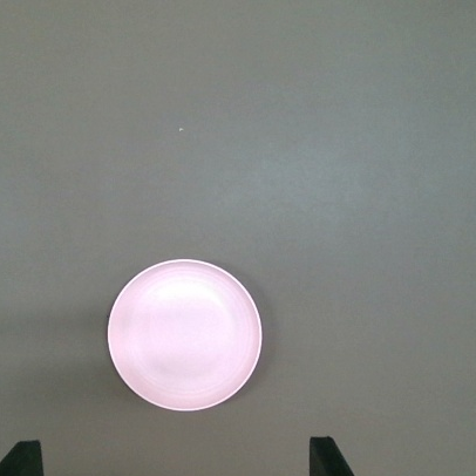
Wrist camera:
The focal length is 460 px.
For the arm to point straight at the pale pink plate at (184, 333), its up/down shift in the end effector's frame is 5.6 cm down.
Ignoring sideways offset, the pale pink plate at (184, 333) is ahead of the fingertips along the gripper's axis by 42.8 cm.
